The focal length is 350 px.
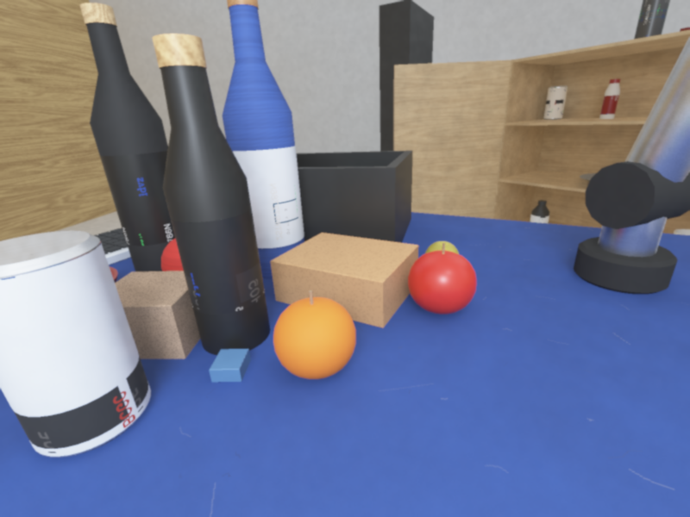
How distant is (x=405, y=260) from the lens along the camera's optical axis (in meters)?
0.341

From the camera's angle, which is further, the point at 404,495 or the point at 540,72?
the point at 540,72

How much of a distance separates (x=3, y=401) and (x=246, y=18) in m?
0.382

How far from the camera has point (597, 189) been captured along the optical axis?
35.0 centimetres

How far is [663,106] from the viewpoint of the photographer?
0.973 feet

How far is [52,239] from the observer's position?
19.7cm

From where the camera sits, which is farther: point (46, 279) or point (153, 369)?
point (153, 369)

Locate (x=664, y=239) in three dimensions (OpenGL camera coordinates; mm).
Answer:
(439, 25, -476)

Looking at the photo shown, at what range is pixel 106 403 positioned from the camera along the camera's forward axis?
8.03 inches

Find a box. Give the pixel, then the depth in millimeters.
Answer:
(348,275), 310 millimeters

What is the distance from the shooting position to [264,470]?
0.191m

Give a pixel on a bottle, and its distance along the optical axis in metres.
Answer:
(210, 206), 0.241 metres

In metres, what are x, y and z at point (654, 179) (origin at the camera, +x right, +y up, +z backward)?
(0.273, 0.070, -0.306)

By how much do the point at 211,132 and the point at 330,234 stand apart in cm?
20.3

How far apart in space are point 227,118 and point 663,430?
427 mm

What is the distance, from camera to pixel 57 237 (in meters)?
0.201

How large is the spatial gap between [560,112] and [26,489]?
5.648 ft

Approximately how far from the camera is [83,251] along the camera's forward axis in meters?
0.185

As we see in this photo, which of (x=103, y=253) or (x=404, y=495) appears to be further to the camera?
(x=103, y=253)
